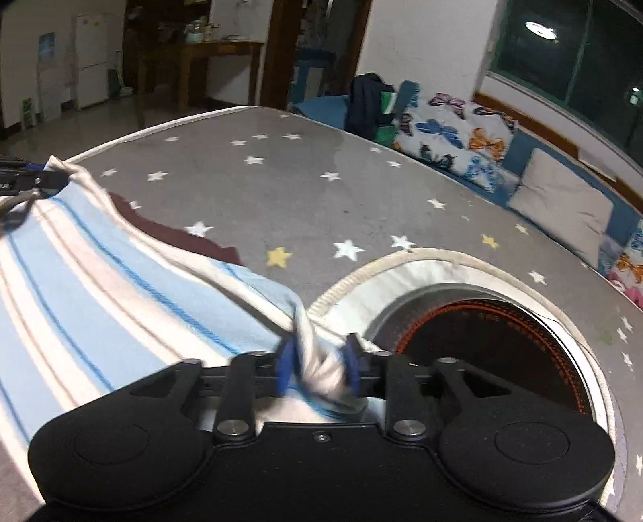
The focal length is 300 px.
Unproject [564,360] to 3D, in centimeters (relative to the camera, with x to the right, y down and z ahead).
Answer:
(23.6, 9.0, 21.4)

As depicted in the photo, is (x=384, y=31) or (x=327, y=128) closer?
(x=327, y=128)

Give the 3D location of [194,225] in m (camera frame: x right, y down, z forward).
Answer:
(-0.118, -0.040, 0.257)

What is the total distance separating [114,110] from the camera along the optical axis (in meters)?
2.594

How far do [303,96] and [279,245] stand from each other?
323.4 cm

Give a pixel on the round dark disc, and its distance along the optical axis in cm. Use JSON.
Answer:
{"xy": [494, 345], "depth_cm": 21.8}

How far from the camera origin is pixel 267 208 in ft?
0.969

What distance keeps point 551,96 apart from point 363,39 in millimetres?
1519

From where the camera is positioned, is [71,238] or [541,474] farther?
[71,238]

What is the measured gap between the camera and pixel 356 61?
66.82 inches

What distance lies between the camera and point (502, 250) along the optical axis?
0.326 m

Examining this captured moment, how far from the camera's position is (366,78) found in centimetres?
110.9

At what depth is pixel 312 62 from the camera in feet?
8.758

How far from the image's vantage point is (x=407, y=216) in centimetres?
33.4

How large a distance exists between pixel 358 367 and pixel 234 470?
6.1 cm

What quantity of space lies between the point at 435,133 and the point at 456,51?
643mm

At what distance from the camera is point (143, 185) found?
11.53 inches

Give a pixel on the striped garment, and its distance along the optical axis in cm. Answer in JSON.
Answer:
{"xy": [101, 281], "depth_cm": 17.6}

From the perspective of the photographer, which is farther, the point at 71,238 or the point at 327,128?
the point at 327,128
